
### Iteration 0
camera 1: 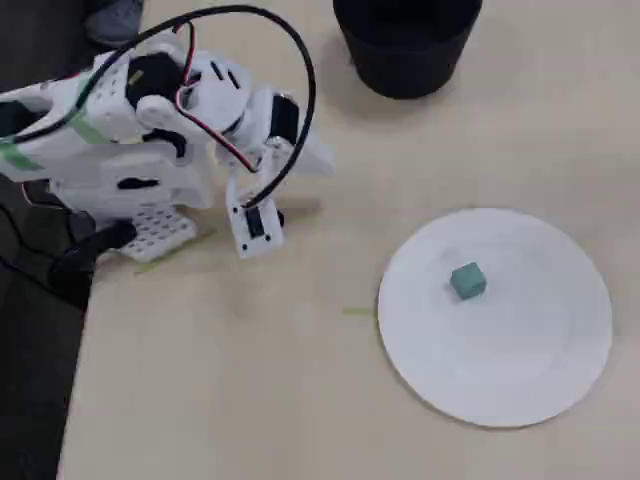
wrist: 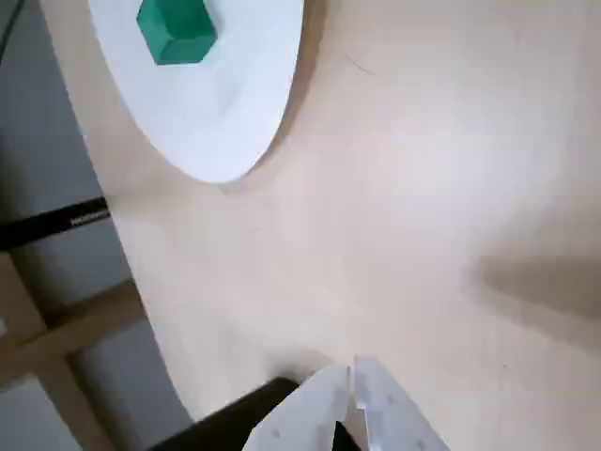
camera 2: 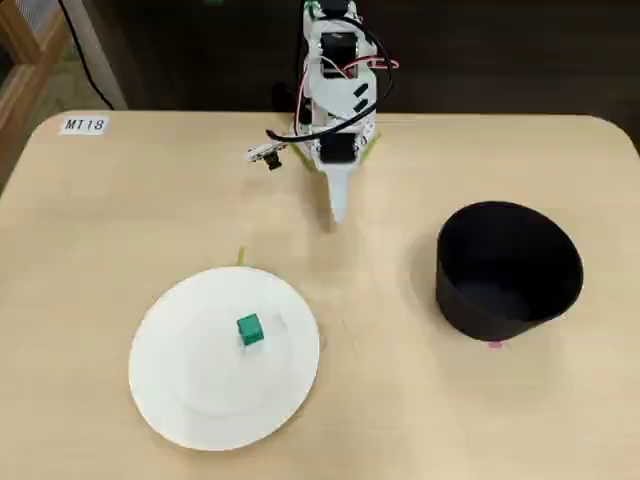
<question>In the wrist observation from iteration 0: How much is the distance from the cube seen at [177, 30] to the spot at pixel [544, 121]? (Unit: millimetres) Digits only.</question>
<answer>118</answer>

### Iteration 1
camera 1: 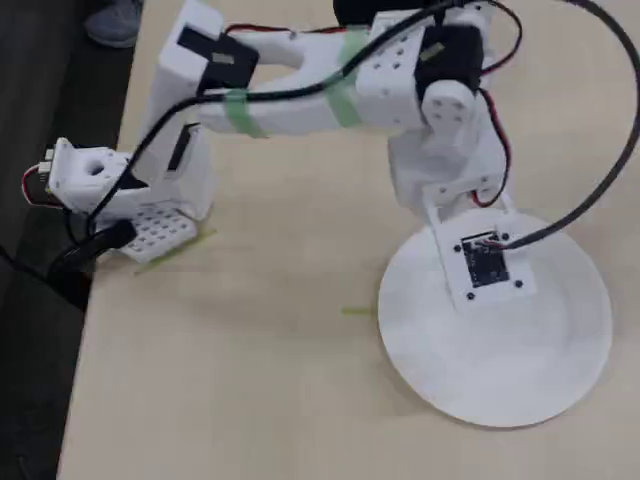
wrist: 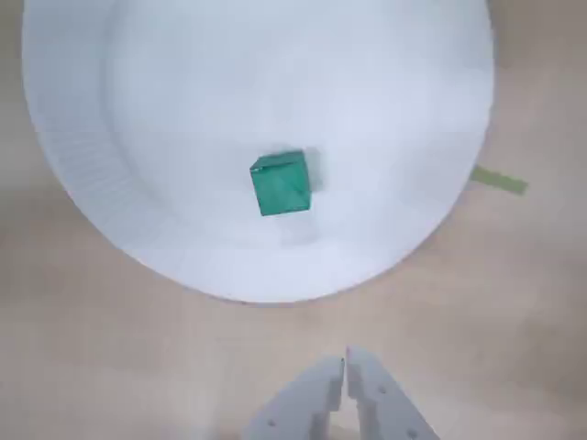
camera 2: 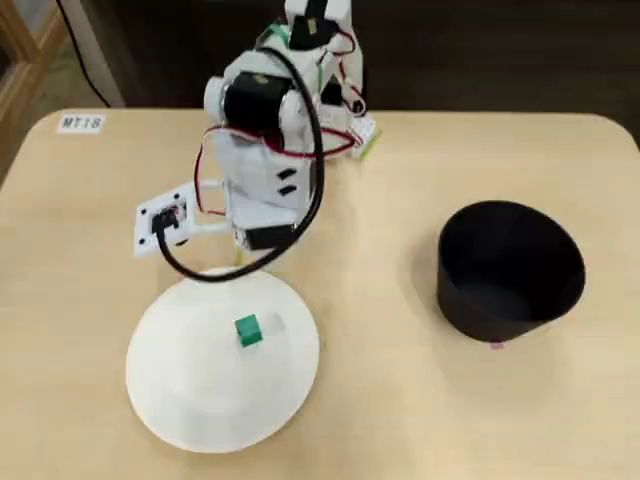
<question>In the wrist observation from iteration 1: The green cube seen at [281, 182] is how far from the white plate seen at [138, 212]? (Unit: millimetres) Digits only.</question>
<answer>72</answer>
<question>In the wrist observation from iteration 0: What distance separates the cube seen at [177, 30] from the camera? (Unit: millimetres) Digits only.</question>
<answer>119</answer>
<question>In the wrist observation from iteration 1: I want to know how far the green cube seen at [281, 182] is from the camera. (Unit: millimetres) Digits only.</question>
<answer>120</answer>
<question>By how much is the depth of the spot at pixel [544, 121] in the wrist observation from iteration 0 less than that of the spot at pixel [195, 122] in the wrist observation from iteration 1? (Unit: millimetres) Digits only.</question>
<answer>71</answer>
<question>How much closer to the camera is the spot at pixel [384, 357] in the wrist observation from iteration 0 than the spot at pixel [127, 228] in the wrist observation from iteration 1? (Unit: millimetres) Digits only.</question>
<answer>28</answer>
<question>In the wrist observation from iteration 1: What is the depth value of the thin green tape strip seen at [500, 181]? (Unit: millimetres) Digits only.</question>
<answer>134</answer>
